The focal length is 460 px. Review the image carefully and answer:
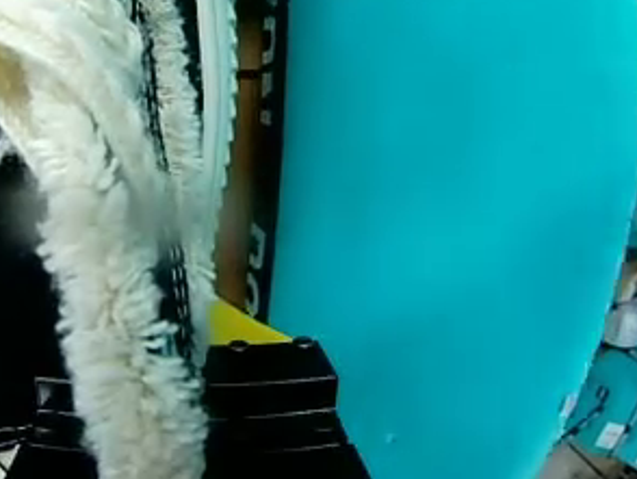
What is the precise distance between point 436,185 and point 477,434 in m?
0.06

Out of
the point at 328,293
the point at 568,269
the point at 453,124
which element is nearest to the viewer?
the point at 568,269

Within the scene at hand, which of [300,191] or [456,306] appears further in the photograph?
[300,191]

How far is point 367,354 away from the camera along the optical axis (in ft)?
0.43

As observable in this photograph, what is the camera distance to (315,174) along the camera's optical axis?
156 mm

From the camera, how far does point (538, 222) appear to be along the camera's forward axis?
0.251ft

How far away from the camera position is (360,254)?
0.14m

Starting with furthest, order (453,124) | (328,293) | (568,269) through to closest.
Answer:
(328,293) → (453,124) → (568,269)

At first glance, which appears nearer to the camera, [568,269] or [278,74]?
[568,269]

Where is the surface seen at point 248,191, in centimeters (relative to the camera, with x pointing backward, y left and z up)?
(-18.6, 2.9, 2.0)

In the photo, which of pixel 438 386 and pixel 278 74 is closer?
pixel 438 386

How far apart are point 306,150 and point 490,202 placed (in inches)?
3.37

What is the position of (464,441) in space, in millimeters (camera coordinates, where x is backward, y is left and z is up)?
(-93, -35, -46)

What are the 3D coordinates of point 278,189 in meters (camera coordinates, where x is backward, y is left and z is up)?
(-0.179, 0.016, 0.020)

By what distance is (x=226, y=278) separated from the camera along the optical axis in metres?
0.20

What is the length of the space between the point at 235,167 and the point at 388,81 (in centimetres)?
8.7

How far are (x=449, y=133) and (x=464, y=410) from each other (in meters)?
0.06

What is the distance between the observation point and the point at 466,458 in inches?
3.62

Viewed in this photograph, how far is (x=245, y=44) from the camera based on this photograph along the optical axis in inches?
6.58

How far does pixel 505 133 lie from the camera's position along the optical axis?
0.08m

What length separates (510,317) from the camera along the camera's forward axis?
0.275ft

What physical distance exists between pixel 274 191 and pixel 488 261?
107mm
